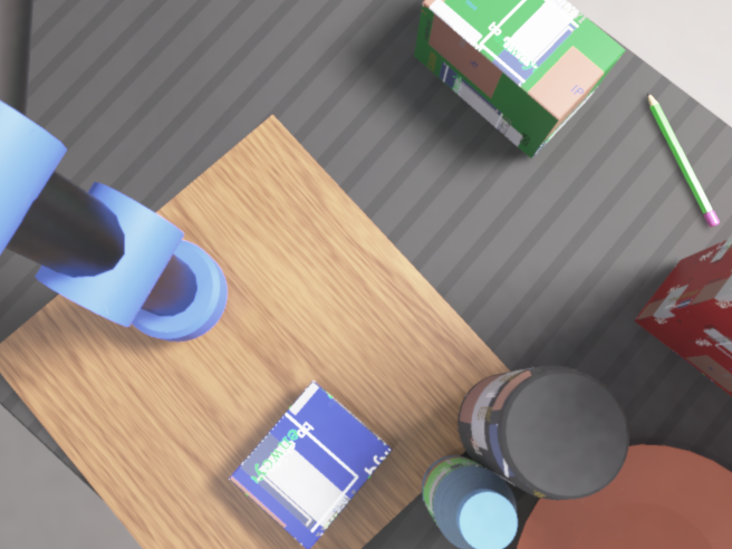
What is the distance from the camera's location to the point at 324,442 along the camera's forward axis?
0.464 m

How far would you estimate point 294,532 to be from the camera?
0.453 meters

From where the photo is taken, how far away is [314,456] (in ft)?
1.515

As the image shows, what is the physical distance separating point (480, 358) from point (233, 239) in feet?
0.665

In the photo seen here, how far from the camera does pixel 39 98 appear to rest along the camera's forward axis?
539 millimetres

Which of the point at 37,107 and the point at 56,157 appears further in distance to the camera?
the point at 37,107

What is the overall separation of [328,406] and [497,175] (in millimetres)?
217

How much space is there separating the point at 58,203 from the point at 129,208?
0.161 ft

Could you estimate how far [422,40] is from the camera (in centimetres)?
51.6

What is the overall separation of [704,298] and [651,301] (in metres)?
0.098

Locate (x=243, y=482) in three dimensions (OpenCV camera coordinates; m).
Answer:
(-0.082, 0.139, 0.458)

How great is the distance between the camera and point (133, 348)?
50.2 centimetres

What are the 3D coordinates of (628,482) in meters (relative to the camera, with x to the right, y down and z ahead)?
(0.183, 0.145, 0.481)

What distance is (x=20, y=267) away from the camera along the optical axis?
515 mm

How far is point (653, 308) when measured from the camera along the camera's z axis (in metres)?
0.489
